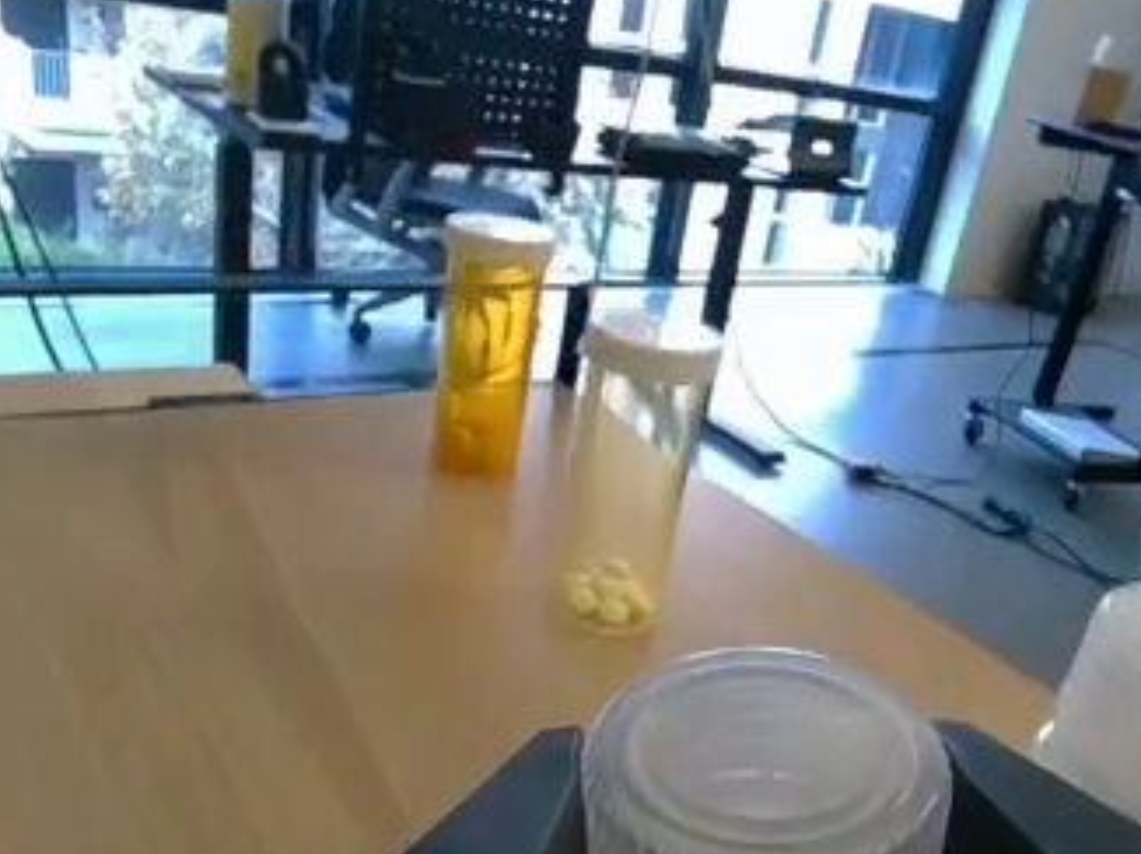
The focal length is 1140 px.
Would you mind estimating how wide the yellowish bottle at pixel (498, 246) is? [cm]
2.1 centimetres
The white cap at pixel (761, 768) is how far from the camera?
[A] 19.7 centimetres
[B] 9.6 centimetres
[B] 9.6 centimetres
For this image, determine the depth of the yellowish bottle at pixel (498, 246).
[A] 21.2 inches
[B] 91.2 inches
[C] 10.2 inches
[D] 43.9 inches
[C] 10.2 inches
